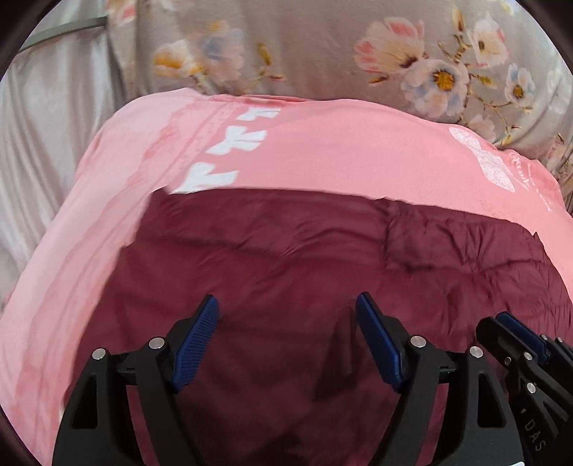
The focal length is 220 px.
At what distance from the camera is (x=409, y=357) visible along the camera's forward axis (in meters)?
0.06

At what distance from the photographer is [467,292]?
125mm

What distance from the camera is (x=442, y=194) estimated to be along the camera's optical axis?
270 millimetres

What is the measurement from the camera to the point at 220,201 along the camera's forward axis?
18.0cm

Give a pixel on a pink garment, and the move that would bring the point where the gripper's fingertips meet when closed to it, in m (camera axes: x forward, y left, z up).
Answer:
(322, 143), offset (0.236, -0.063, 0.210)

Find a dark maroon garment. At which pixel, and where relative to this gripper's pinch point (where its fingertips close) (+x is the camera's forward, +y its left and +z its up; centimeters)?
(286, 272), offset (1.2, 0.0, 1.4)

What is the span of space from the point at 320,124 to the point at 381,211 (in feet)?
1.03

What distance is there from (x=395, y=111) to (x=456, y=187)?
31.9cm

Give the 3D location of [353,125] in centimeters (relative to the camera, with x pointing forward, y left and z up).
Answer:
(40.2, -13.8, 23.9)

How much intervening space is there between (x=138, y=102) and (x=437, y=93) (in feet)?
2.65

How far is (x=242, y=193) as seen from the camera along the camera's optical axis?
188mm

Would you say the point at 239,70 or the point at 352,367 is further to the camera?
the point at 239,70

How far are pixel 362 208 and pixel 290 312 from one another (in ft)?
0.36

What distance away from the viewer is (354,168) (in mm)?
315

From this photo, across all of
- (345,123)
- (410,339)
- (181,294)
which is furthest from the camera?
(345,123)

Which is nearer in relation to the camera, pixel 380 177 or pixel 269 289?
pixel 269 289

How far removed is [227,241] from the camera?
15.7cm

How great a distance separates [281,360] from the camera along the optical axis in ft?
0.35

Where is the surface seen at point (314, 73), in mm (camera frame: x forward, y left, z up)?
(436, -68, 420)
